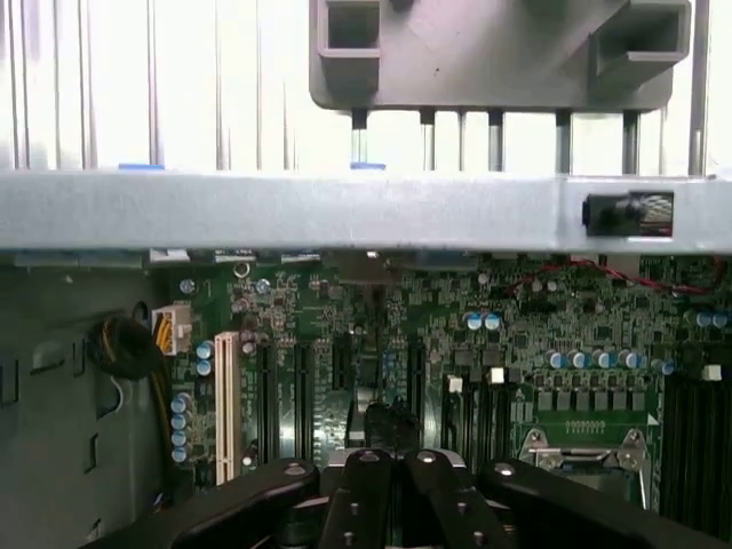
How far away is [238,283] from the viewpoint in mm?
247

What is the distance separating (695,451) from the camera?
24.8 centimetres

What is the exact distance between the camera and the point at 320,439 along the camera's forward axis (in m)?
0.249

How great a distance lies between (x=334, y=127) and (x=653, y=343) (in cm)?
21.7

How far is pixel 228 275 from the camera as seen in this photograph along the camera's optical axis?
0.808ft

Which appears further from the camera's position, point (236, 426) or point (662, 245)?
point (236, 426)

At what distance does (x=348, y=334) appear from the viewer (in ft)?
0.812

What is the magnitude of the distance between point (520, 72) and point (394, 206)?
20.8cm

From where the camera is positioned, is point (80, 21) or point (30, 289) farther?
point (80, 21)

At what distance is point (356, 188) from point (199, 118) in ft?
0.664

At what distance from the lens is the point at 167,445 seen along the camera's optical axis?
24.7 cm

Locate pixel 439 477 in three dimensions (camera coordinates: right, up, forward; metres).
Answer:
(0.016, -0.043, 0.098)

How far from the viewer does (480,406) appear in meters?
0.245

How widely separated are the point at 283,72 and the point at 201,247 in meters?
0.197

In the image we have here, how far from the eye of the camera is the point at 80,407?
0.602 ft

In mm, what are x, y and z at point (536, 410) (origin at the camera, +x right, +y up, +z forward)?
(95, -72, 248)
